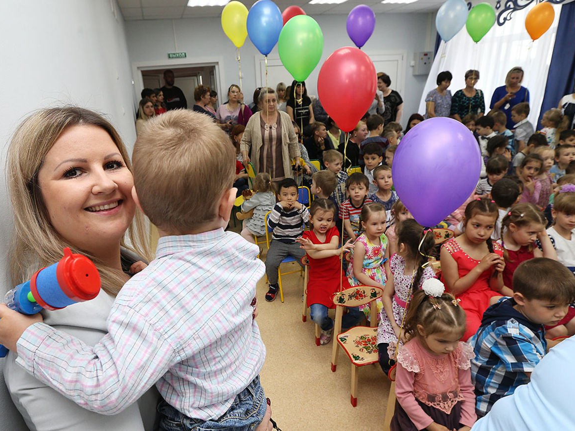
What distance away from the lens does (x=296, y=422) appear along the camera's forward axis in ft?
6.93

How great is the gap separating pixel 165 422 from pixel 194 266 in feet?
1.28

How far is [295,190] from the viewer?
3228 mm

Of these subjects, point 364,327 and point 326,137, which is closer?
point 364,327

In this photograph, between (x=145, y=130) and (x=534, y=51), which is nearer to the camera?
(x=145, y=130)

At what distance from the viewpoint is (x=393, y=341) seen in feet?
6.93

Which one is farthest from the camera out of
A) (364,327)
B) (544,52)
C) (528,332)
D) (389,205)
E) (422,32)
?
(422,32)

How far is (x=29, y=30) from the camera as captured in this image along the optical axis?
1.12 metres

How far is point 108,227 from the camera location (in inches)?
30.9

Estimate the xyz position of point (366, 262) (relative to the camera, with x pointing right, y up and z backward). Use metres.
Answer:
(0.60, -0.35, -2.65)

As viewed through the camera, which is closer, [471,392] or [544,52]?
[471,392]

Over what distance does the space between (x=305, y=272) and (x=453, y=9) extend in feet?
15.7

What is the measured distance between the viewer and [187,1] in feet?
18.8

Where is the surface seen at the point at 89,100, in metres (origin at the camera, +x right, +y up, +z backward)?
(-1.22, 0.71, -2.18)

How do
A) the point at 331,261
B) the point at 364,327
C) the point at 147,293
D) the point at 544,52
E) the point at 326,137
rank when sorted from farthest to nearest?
the point at 544,52
the point at 326,137
the point at 331,261
the point at 364,327
the point at 147,293

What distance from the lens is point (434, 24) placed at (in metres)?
8.74

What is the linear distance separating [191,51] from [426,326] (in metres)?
7.58

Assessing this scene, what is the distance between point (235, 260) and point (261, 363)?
305mm

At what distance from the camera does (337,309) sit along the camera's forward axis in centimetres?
238

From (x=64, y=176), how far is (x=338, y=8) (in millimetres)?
8095

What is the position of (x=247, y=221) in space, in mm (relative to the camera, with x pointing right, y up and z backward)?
(-454, -65, -3953)

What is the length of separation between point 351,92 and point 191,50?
622cm

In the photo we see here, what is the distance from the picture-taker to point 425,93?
8.94m
